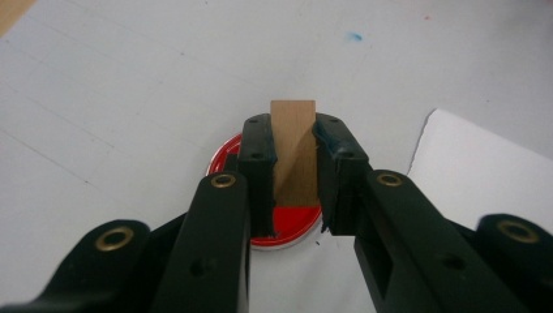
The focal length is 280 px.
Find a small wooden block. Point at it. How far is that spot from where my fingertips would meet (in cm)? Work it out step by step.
Where the fingertips would meet: pixel (289, 144), depth ~ 10.8 cm
Small wooden block: pixel (295, 148), depth ~ 10.1 cm
Forward = object depth - fingertip depth = 10.1 - 10.8 = -0.7 cm
Right of the fingertips ~ 0.2 cm
Down from the fingertips ~ 0.2 cm
Straight-line distance = sqrt(forward**2 + right**2 + down**2) = sqrt((-0.7)**2 + 0.2**2 + 0.2**2) = 0.8 cm
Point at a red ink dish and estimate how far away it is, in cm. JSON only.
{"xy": [294, 226], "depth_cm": 16.9}
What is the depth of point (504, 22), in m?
0.218
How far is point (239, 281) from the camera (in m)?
0.049
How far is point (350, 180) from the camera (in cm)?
8.3
